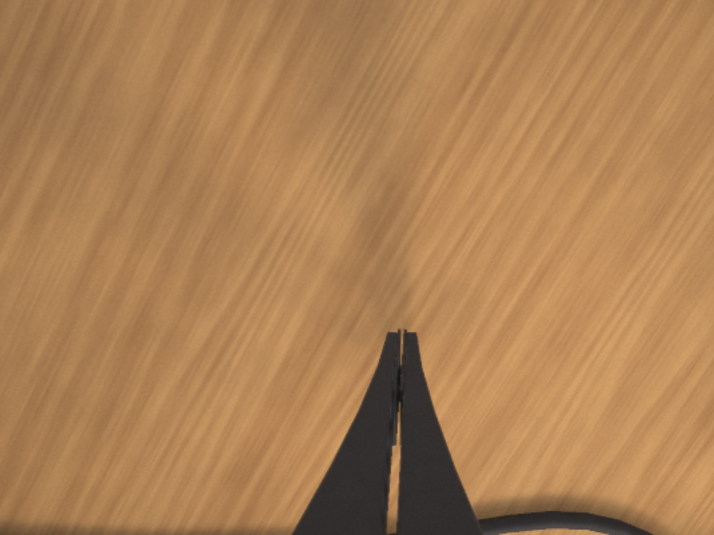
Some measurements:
From the viewpoint of this photo, the spot at (439, 331) is 16 cm away.
The spot at (102, 519) appears at a camera distance of 17 cm.
The camera is separated from the spot at (151, 0) by 13 cm.
Seen from the camera, the spot at (425, 284) lies at a depth of 15 cm.
The spot at (430, 314) sits 16 cm from the camera.
The z-distance from the camera to the spot at (669, 91) is 14 cm.
